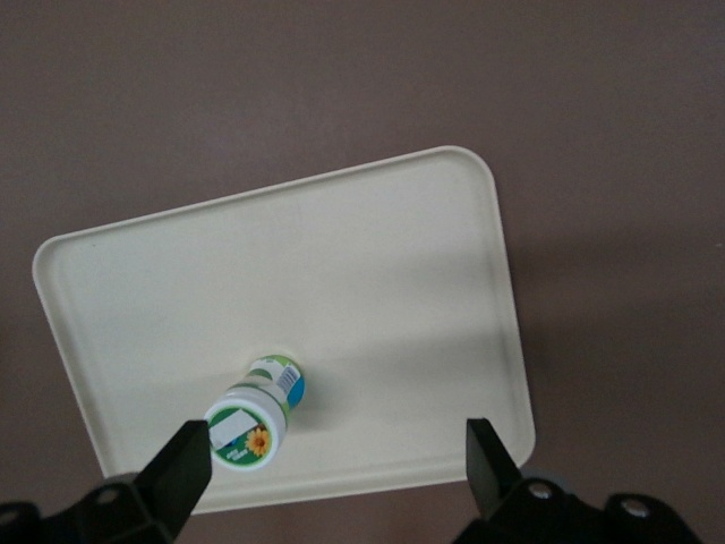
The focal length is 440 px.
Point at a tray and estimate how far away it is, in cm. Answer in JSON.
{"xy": [364, 272], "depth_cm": 34.2}
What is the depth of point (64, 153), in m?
0.349
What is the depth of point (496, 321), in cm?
33.9
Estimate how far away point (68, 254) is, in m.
0.363
